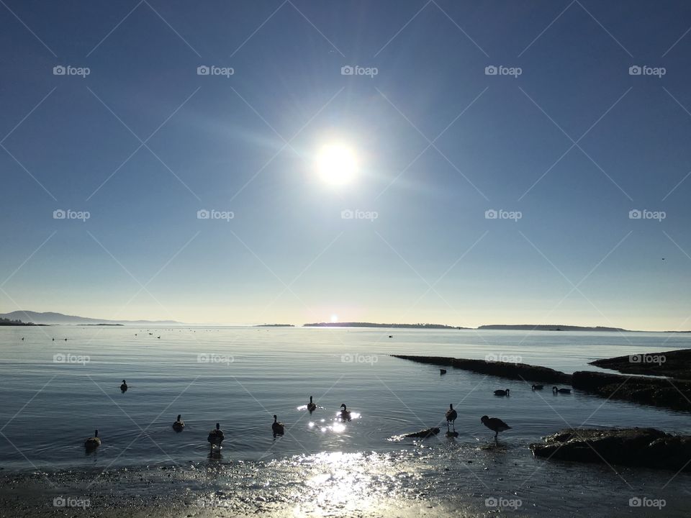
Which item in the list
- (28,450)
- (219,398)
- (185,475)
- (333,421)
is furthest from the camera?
(219,398)

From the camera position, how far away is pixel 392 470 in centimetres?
1850

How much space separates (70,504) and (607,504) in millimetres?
18467

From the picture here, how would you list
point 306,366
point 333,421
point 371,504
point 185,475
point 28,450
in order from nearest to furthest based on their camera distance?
point 371,504
point 185,475
point 28,450
point 333,421
point 306,366

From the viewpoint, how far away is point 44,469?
59.5 feet

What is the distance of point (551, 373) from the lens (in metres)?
55.3

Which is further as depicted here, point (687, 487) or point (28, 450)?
point (28, 450)

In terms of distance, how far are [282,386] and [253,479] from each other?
27.5 meters

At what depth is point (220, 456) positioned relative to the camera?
20594mm

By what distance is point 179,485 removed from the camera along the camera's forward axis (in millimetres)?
16391

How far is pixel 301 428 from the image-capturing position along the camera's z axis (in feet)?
88.8

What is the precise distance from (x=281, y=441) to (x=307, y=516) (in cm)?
1026

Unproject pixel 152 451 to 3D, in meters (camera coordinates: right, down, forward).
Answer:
(-9.48, 9.48, 21.16)

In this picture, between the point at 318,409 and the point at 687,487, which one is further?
the point at 318,409

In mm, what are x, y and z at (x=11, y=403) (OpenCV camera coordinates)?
(-25245, 10951, 32438)

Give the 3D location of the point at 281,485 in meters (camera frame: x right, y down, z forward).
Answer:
(-2.46, 8.76, 16.58)

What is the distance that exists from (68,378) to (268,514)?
43.9 meters

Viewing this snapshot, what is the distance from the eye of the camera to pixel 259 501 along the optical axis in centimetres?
1499

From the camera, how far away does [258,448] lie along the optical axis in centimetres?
2216

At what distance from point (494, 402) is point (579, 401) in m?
8.04

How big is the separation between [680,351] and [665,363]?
7.03 meters

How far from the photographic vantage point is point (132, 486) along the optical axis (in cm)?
1631

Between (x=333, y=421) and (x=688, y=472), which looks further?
(x=333, y=421)
